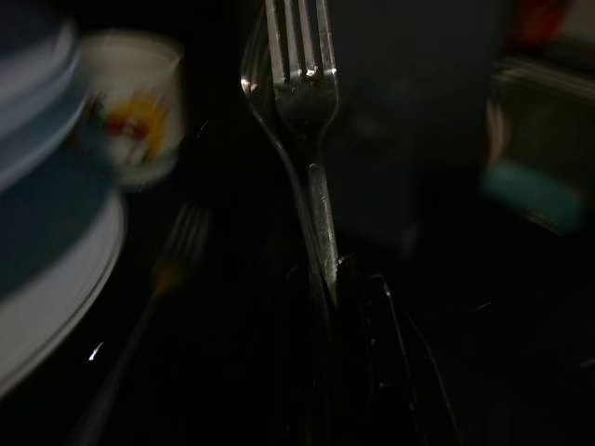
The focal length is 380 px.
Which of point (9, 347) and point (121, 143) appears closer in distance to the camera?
point (9, 347)

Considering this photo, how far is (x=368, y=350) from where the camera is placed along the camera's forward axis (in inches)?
2.81

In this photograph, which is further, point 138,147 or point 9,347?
point 138,147

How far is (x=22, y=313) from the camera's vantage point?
174 mm

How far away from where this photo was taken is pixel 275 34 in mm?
115

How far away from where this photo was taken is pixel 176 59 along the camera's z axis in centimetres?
24.3

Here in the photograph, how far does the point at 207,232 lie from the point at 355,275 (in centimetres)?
18.1

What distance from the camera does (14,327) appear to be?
0.169m

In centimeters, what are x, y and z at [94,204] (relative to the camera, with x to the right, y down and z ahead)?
(-12.4, -1.0, 22.5)

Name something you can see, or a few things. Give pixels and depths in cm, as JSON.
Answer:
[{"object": "silver fork", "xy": [311, 93], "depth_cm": 11.8}, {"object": "spoon", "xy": [253, 78], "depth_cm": 12.0}]

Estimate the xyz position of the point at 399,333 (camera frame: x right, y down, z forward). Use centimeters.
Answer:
(1.9, 2.2, 7.4)

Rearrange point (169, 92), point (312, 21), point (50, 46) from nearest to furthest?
point (312, 21), point (50, 46), point (169, 92)

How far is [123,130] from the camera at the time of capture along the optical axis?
0.241 meters

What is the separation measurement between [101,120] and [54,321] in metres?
0.123

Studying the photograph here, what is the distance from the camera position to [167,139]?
0.258 metres

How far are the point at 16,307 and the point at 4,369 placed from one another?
0.099 ft

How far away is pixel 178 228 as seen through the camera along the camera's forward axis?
0.832 feet
